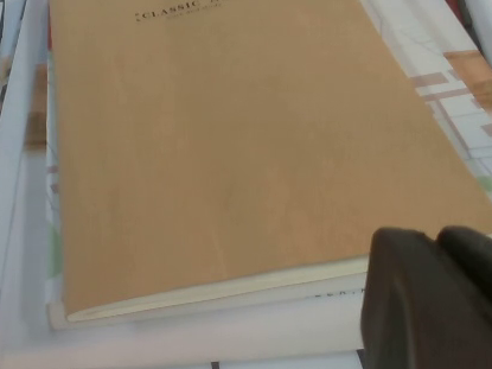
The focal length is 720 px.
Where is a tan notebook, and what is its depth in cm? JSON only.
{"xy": [249, 109], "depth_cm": 28.1}
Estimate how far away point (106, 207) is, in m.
0.253
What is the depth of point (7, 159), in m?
0.309
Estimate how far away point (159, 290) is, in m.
0.225
